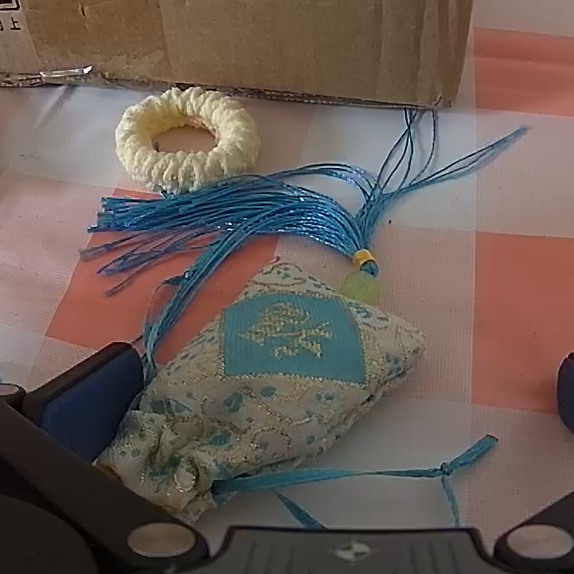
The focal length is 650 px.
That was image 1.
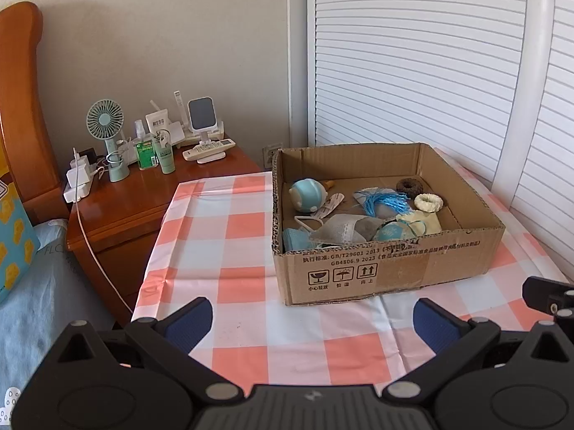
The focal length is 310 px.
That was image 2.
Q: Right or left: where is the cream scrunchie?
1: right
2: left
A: 1
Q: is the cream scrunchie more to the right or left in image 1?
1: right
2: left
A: 2
